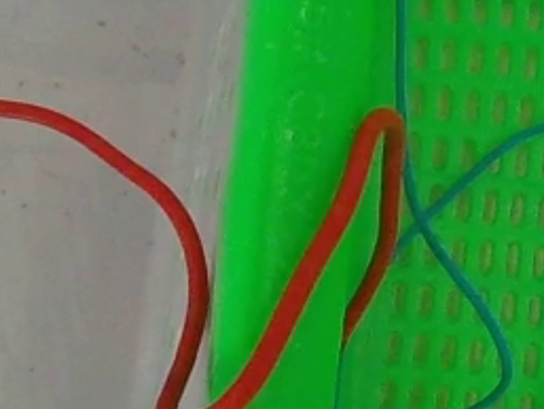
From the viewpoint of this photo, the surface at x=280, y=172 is 10 cm away.
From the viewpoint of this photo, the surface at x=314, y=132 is 10 cm away.
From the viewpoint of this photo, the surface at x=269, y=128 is 10 cm away.
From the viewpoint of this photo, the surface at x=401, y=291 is 20 cm away.
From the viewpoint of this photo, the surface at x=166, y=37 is 19 cm away.
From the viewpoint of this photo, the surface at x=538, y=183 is 20 cm away.
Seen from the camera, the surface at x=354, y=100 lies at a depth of 10 cm.
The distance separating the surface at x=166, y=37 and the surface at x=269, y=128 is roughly 10 cm.
